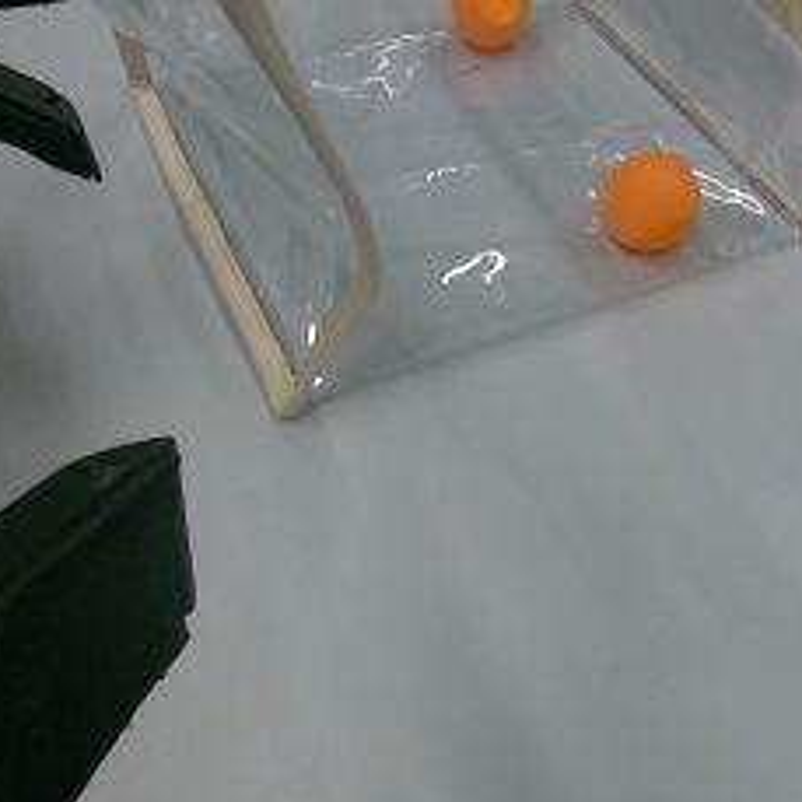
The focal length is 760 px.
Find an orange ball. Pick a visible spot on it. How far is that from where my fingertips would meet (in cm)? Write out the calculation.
Where the fingertips would meet: at (552, 463), depth ≈ 11.2 cm
Orange ball: at (649, 201), depth ≈ 30.2 cm
Ahead = object depth - fingertip depth = 30.2 - 11.2 = 19.0 cm
Right of the fingertips ≈ 5.3 cm
Down from the fingertips ≈ -9.3 cm
Total distance = sqrt(ahead^2 + right^2 + down^2) = sqrt(19.0^2 + 5.3^2 + (-9.3)^2) = 21.8 cm
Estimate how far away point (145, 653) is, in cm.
7.5
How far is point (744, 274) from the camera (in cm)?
32.3
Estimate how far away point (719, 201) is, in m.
0.347
